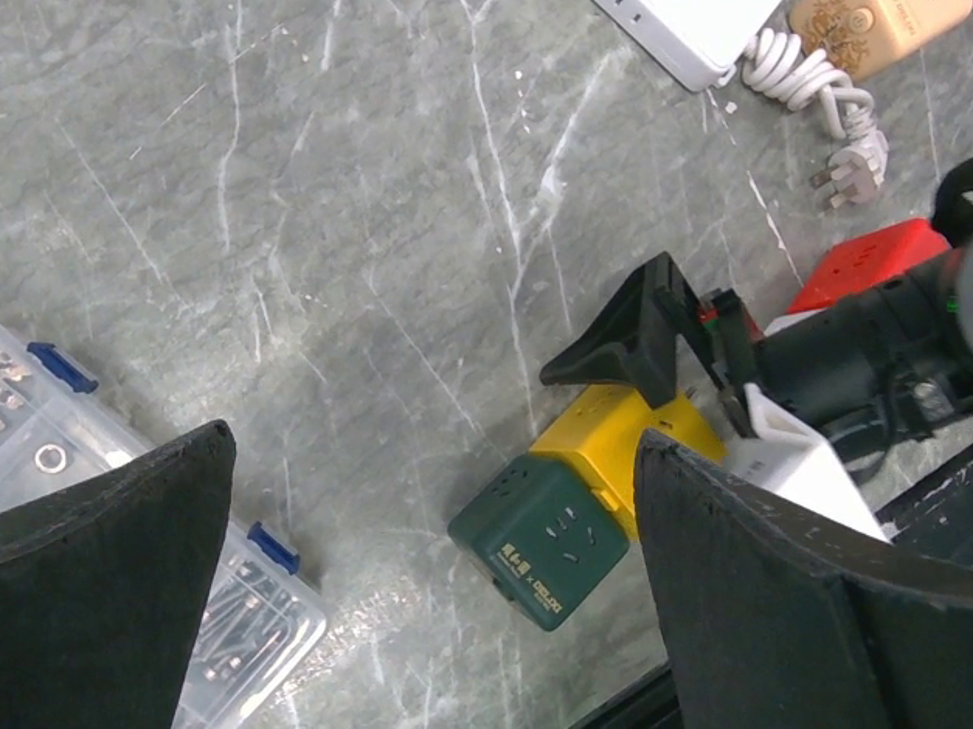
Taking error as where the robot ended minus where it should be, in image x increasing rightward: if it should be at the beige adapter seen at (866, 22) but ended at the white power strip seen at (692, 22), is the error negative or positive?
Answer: Negative
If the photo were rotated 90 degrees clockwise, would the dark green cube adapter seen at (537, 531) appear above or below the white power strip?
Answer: Above
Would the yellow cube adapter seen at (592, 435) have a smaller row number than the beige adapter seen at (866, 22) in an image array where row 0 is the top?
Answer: No
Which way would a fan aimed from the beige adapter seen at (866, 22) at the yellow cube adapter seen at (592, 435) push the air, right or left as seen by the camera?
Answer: Left
